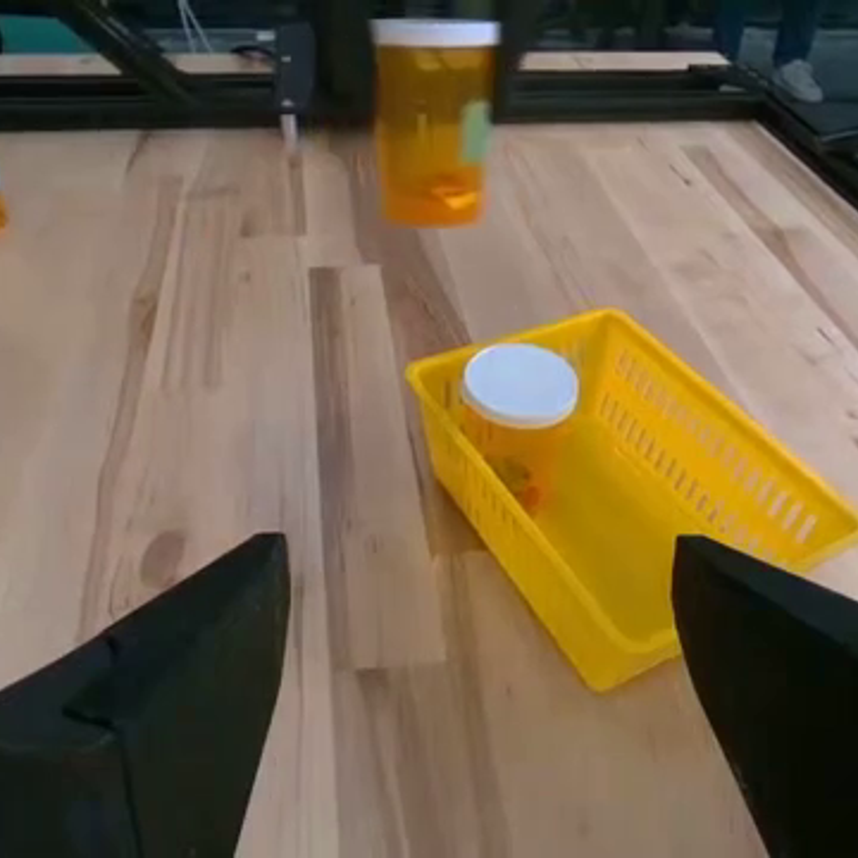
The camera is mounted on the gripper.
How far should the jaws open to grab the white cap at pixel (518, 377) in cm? about 4.5 centimeters
